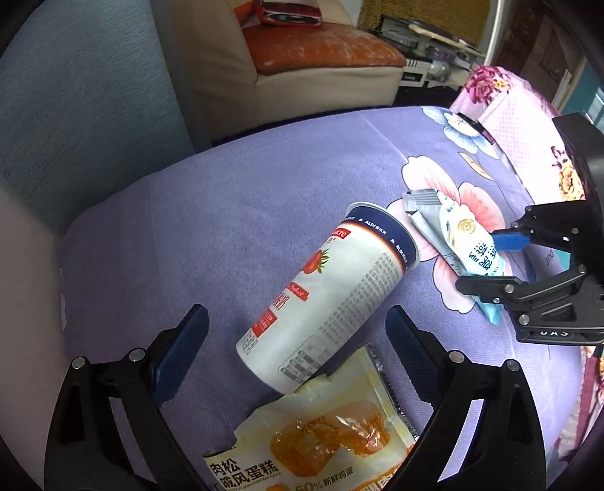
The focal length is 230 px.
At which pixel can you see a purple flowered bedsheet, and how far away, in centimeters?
(245, 181), 19.2 centimeters

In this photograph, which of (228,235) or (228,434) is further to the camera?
(228,235)

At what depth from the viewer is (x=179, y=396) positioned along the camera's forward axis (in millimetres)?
122

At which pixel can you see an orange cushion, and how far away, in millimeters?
(321, 49), 560 millimeters

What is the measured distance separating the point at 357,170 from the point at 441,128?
0.597 feet

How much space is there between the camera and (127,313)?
0.142 metres

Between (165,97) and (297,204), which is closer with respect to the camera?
(297,204)

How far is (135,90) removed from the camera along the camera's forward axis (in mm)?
167

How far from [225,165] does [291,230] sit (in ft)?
0.301

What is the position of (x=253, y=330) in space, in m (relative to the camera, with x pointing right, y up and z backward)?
(-0.022, -0.045, -0.115)

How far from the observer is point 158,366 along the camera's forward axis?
6.2cm

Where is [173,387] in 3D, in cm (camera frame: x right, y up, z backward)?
(-4.6, -5.3, -6.7)

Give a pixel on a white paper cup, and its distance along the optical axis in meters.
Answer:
(328, 298), 0.110 meters

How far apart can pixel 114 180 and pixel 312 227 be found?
0.255 m

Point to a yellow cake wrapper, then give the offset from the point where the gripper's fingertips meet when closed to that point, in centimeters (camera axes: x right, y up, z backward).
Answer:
(321, 442), offset (1.5, -7.7, 3.5)

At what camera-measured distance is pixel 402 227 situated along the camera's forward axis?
4.68 inches

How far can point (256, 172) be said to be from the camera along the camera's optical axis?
0.196 m

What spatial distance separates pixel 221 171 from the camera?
0.644ft

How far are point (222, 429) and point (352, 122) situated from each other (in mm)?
310

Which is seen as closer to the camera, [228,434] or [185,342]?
[185,342]

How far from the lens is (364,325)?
0.487 feet
